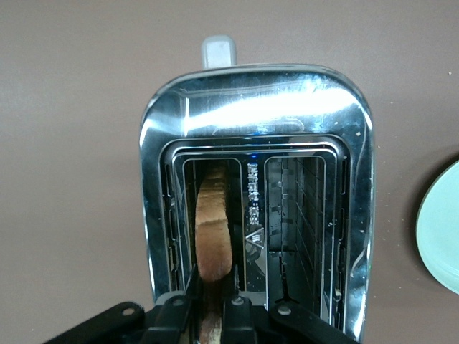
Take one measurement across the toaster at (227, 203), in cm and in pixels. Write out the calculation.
Actual size ≈ 14.6 cm
Edges: (143, 203), (374, 203)
Size in pixels = 374 − 143 = 231 px
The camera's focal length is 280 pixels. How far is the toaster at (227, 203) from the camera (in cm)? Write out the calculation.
Depth = focal length × actual size / size in pixels = 280 × 14.6 / 231 = 17.7 cm
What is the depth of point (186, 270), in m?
0.19
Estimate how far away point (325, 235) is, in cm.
17.9
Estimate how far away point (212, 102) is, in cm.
16.5
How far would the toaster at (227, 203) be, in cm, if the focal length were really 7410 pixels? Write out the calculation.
Depth = focal length × actual size / size in pixels = 7410 × 14.6 / 231 = 468.3 cm
